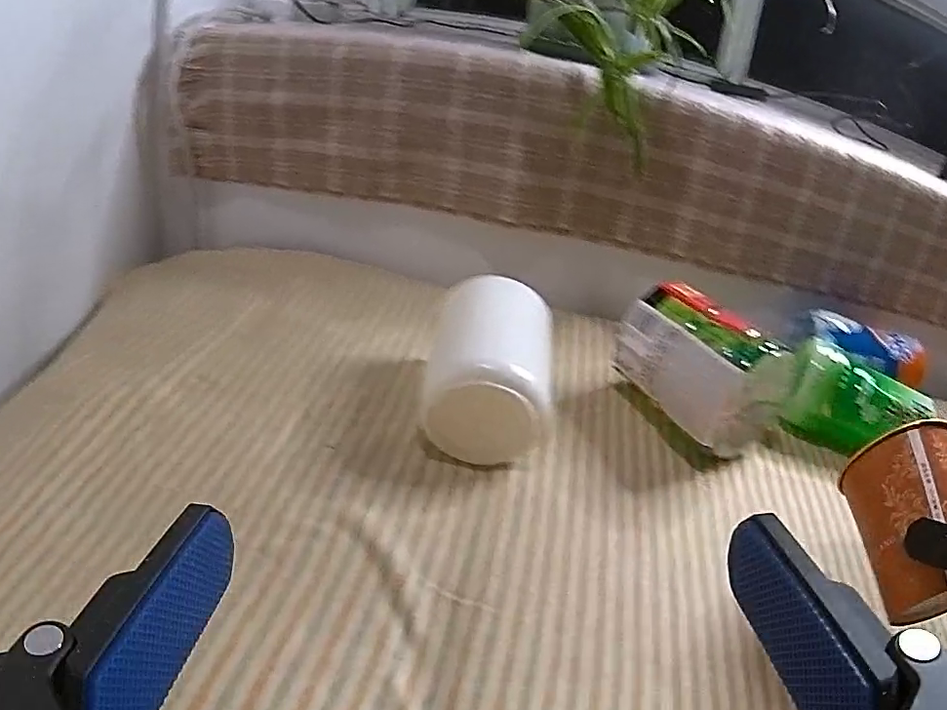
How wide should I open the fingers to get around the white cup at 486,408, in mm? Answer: about 69 millimetres
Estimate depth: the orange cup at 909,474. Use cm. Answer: about 21.2 centimetres
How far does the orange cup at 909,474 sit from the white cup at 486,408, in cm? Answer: about 21.5 centimetres
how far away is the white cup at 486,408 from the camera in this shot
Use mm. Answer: about 312 millimetres
